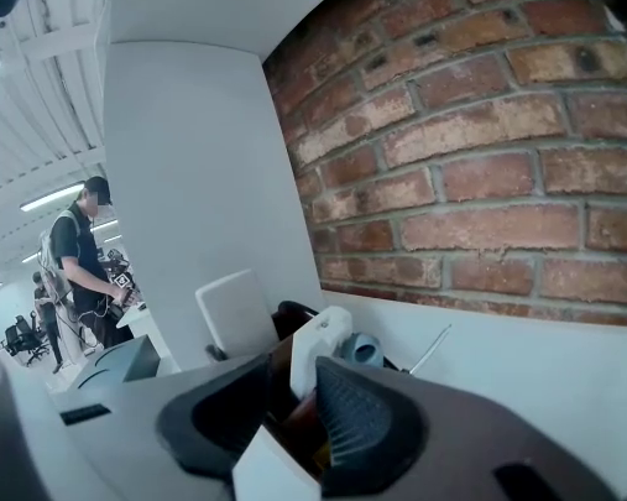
Does the surface at x=205, y=298 or the surface at x=261, y=301 sit farther from the camera?
Answer: the surface at x=261, y=301
At what distance from the camera does the surface at x=285, y=215 appear? In inches, please. Roughly is fine.
Answer: 10in
Please estimate how far the surface at x=144, y=278 lies from the surface at x=261, y=301. In inches, please. Roughly is fine.
Answer: 5in
Determine whether the surface at x=136, y=250 is positioned at a distance of less than 10in from the camera. Yes or no?
Answer: yes
How far into the scene is the surface at x=375, y=201, counting from the camera? In inches, please. Roughly is fine.
Answer: 11in
quick check: the surface at x=287, y=126 or the surface at x=144, y=278 closer to cam?
Answer: the surface at x=144, y=278
Distance, the surface at x=287, y=126 to the surface at x=285, y=215? In inches, please. Roughly is fine.
Answer: 9in
